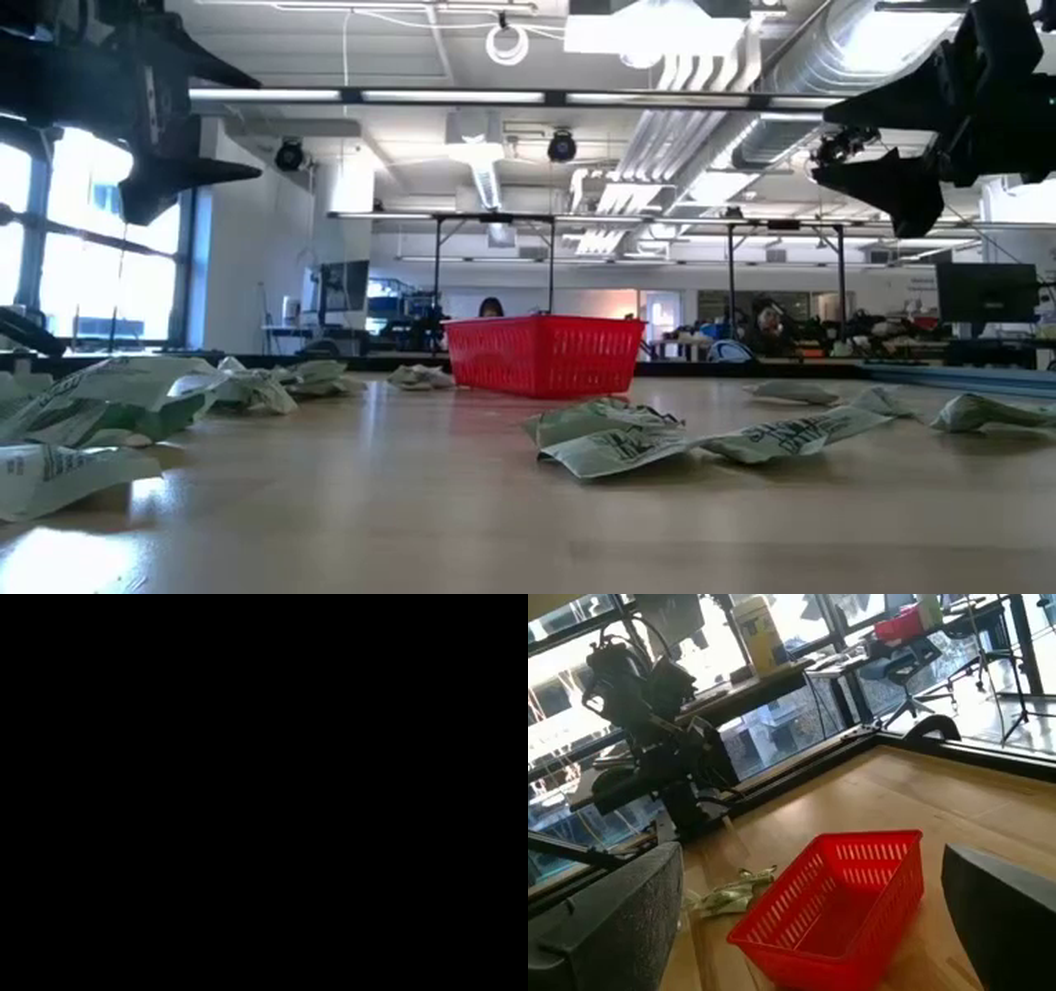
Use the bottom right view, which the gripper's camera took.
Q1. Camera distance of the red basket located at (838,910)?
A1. 16.2 in

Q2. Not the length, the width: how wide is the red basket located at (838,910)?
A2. 6.5 in

